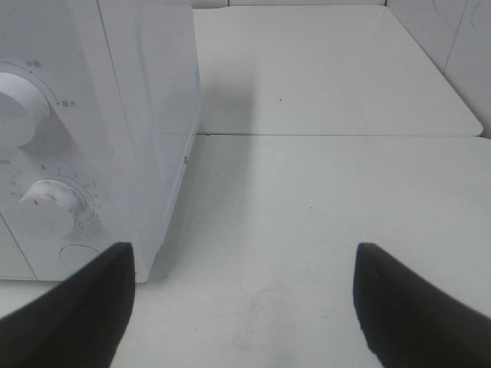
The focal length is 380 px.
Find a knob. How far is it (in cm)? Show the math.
Pixel: (24, 106)
Endpoints: (24, 79), (24, 143)
Size in the image = 143 − 79 = 64 px
Physical size ≈ 3.4 cm
Depth = focal length × physical size / size in the image = 380 × 3.4 / 64 = 20.2 cm
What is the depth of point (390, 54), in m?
0.746
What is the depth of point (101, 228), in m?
0.276
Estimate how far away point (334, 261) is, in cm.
35.5
